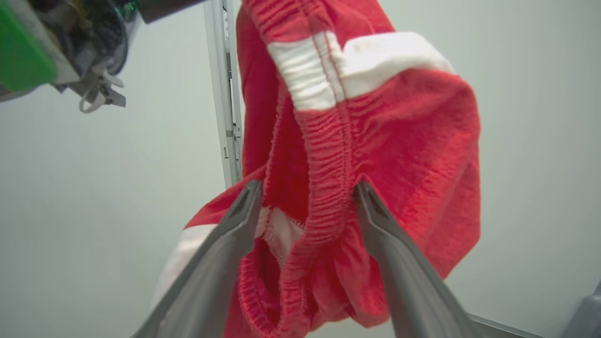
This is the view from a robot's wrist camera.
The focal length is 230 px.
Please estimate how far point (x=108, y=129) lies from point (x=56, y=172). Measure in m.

The straight-line distance between point (x=108, y=129) and point (x=56, y=172) is 0.132 metres.

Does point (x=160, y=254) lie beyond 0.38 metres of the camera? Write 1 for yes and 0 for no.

1

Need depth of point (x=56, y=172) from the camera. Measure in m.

Seen from the camera, point (x=56, y=172) lies at a depth of 0.429 metres.

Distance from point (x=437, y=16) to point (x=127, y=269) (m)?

Going straight from point (x=127, y=269) to point (x=437, y=16) covers 0.844 metres.

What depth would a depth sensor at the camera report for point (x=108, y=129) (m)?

Point (x=108, y=129) is at a depth of 0.442 metres.

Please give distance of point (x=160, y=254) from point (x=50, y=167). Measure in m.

The distance from point (x=160, y=254) to point (x=50, y=167) is 0.297 metres.

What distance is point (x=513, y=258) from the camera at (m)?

Point (x=513, y=258) is at a depth of 0.506 metres.

